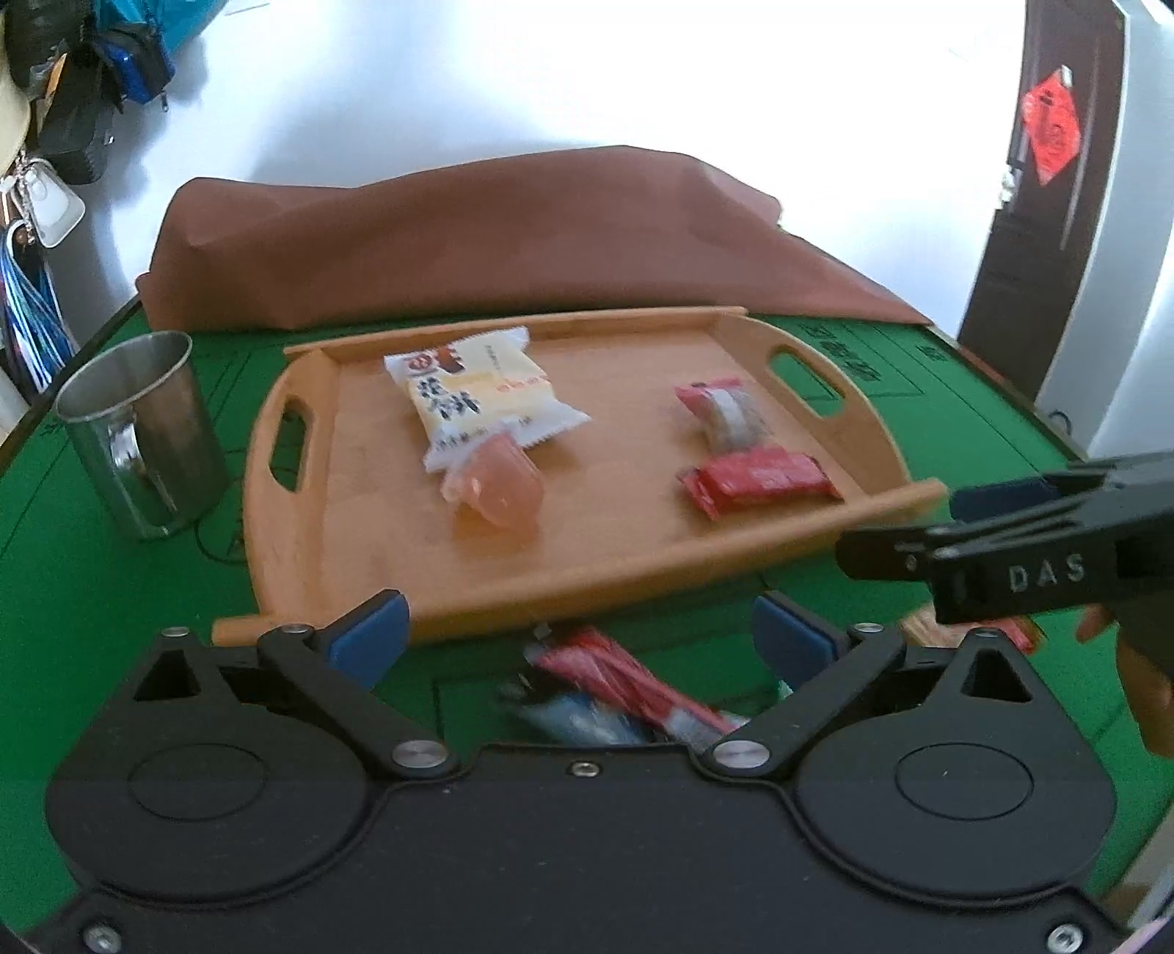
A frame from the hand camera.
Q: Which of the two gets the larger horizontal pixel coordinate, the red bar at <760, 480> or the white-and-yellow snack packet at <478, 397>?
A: the red bar
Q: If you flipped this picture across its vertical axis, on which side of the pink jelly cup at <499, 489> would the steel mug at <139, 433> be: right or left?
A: right
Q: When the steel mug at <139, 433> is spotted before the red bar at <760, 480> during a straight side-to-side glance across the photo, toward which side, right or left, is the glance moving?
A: right
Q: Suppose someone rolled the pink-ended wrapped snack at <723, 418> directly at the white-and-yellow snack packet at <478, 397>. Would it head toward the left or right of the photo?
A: left
